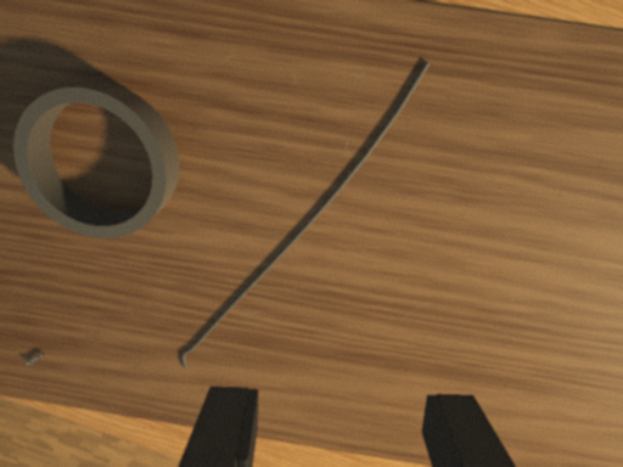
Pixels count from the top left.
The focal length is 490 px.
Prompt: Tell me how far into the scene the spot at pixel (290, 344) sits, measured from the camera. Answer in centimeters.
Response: Approximately 36.2 cm

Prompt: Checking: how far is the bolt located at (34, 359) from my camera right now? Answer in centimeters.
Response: Approximately 38.2 cm

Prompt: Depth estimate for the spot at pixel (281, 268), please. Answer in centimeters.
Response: Approximately 33.6 cm

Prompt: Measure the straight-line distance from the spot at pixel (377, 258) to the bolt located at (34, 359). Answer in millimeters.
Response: Approximately 278 mm

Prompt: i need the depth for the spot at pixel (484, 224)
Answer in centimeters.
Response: Approximately 31.1 cm

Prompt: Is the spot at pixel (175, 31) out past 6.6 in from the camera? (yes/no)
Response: Yes

